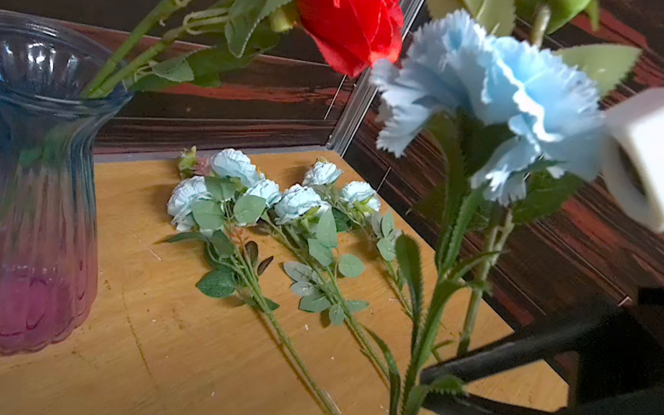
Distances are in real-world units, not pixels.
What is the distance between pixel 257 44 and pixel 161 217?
1.184 ft

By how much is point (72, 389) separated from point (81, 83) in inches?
8.58

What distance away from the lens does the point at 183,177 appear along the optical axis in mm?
583

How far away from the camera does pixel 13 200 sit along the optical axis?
0.907 ft

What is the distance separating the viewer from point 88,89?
252mm

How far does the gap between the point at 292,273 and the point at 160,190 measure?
7.74 inches

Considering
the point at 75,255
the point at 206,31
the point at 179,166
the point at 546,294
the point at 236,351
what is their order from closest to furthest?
the point at 206,31
the point at 75,255
the point at 236,351
the point at 179,166
the point at 546,294

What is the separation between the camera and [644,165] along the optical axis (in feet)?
0.322

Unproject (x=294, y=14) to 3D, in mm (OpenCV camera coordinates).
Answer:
(-16, -82, 197)

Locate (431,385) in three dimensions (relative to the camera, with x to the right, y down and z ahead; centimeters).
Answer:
(3.6, 5.9, 15.2)

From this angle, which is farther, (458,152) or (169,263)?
(169,263)

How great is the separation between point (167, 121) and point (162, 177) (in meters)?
0.083

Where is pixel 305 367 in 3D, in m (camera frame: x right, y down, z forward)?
(-0.027, 0.157, 0.451)

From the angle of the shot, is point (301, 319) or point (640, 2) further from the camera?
point (640, 2)

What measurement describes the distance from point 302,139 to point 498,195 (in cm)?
76.1

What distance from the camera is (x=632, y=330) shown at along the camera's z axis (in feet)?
0.499

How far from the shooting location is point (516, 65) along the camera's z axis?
103mm

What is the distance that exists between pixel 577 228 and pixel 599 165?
64.7 centimetres

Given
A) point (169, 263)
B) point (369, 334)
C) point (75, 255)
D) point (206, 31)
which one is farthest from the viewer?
point (369, 334)

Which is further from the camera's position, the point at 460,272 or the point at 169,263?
the point at 169,263

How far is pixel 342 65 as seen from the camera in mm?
208

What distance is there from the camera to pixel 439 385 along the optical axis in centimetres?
15.1

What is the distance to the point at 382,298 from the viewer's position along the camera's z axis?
0.600 metres
